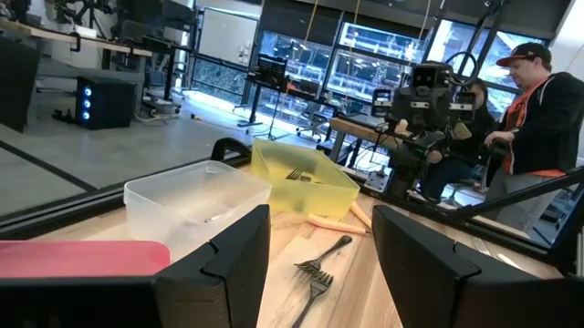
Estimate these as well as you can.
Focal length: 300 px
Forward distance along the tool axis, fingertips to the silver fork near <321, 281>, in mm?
Something like 211 mm.
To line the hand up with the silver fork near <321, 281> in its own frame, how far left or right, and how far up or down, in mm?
Go 23 mm to the right and 214 mm down.
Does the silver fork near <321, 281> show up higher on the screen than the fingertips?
No.
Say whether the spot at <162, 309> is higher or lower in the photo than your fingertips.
In the photo, the spot at <162, 309> appears lower than the fingertips.
